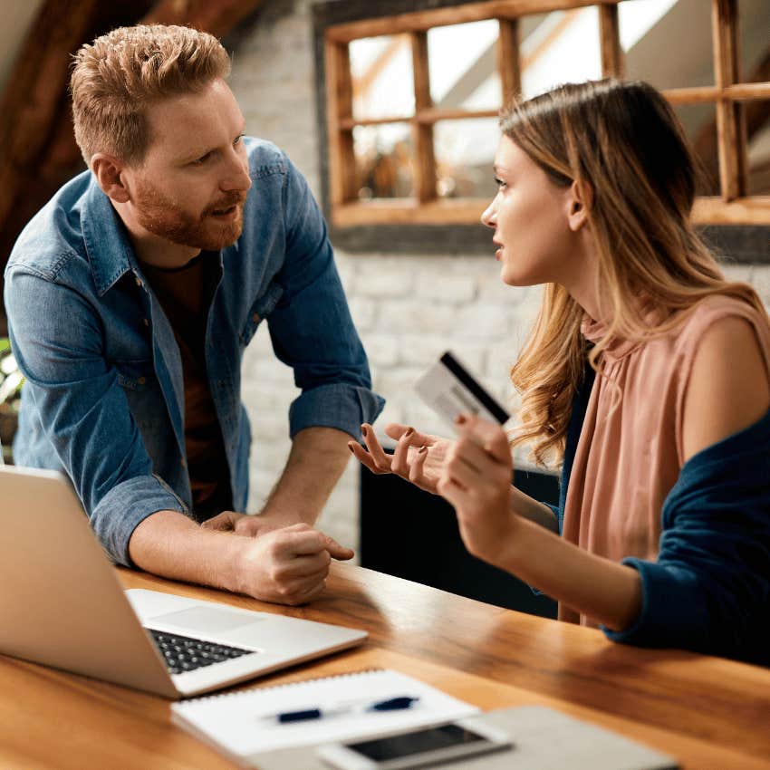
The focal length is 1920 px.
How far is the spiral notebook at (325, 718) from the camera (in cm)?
163.6
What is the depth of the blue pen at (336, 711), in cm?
162.7
